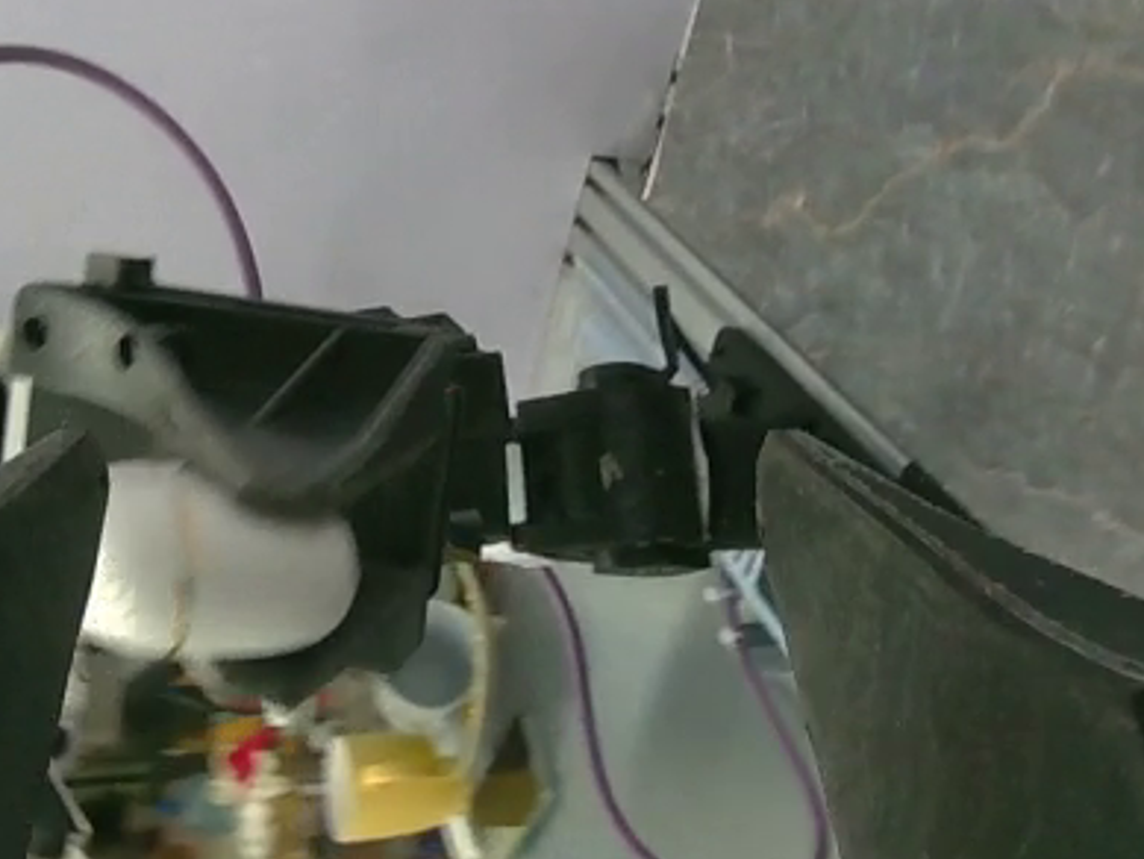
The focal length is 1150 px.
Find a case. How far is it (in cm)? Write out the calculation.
Position in the image: (216, 575)
Edge pixels: (211, 662), (238, 506)
Span in the image = √((238 − 211)² + (662 − 506)²) = 158 px
Real span ≈ 2.3 cm
Distance from the camera = focal length × real span ÷ span in the image = 1150 × 2.3 ÷ 158 = 16.7 cm
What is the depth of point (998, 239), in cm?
45.2
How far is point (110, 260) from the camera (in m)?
0.28
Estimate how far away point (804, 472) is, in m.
0.13
